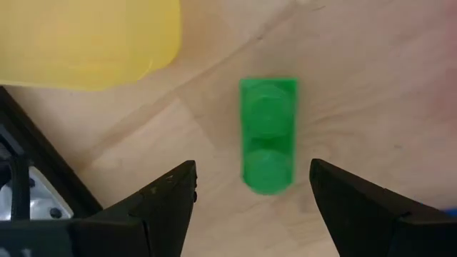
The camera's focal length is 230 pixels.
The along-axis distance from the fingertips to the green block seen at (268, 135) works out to 0.4 inches.
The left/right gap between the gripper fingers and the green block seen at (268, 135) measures 0.3 inches to the right.
